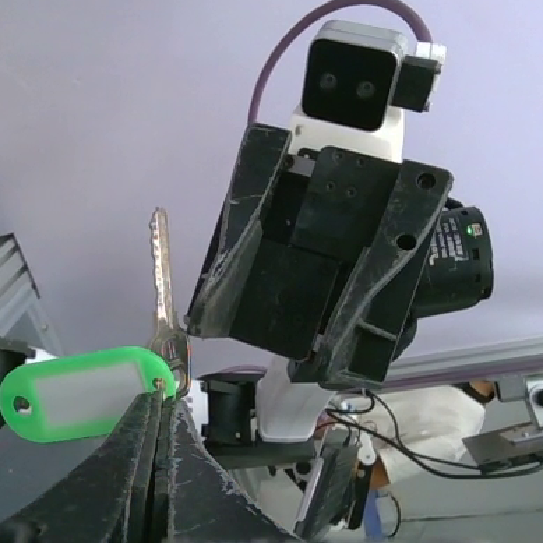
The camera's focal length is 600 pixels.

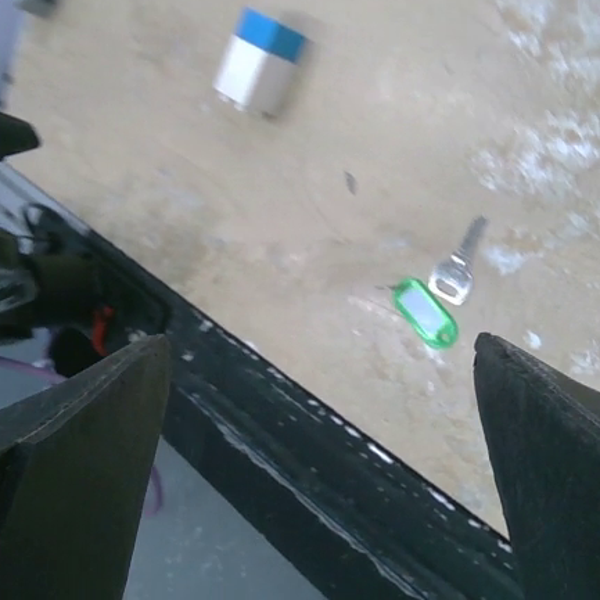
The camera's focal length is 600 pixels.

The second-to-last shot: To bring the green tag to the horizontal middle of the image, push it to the right.
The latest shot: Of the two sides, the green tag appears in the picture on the right.
